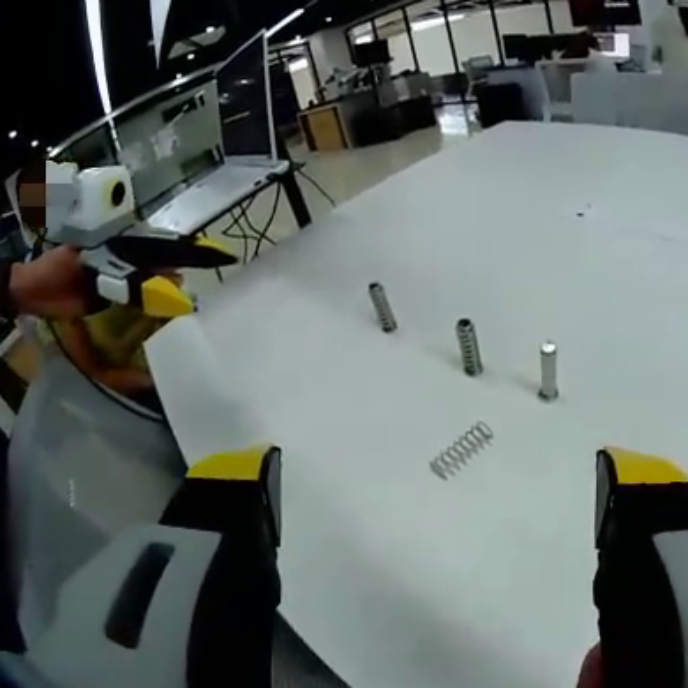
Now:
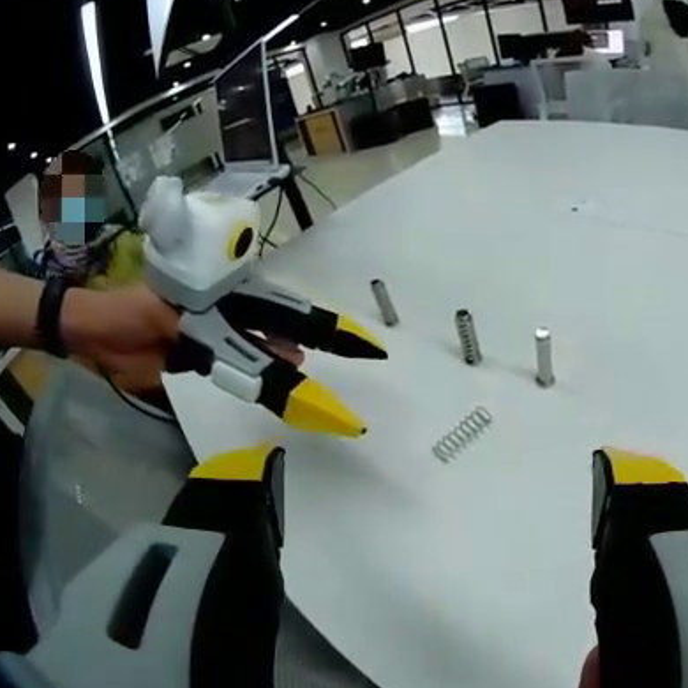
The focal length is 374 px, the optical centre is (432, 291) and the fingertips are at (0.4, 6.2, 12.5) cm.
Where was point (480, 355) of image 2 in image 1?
[481, 366]
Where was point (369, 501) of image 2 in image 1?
[366, 515]
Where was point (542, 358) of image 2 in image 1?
[546, 372]
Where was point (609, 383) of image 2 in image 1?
[613, 397]
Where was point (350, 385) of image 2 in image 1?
[347, 394]
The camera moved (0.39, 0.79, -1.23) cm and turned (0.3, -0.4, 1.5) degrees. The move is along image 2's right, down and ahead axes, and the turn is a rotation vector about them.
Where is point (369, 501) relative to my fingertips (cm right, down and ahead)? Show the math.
Match in image 1: (366, 515)
Lens distortion: too large to triangulate
Depth by eye ≈ 25.0 cm
Right of the camera ≈ -4.8 cm
Down from the camera ≈ 16.0 cm
From the fingertips = (right, down, depth) − fingertips = (-4.8, 16.0, 25.0) − (0.4, 6.2, 12.5) = (-5.2, 9.8, 12.5) cm
If I closed now, would that point be between the fingertips? no
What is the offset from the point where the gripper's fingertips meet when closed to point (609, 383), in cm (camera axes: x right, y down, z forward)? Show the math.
Match in image 1: (613, 397)
Lens distortion: too large to triangulate
Depth by eye ≈ 28.5 cm
Right of the camera ≈ 15.0 cm
Down from the camera ≈ 7.8 cm
From the fingertips = (right, down, depth) − fingertips = (15.0, 7.8, 28.5) − (0.4, 6.2, 12.5) = (14.6, 1.6, 16.0) cm
If I closed now, would that point be between the fingertips? no
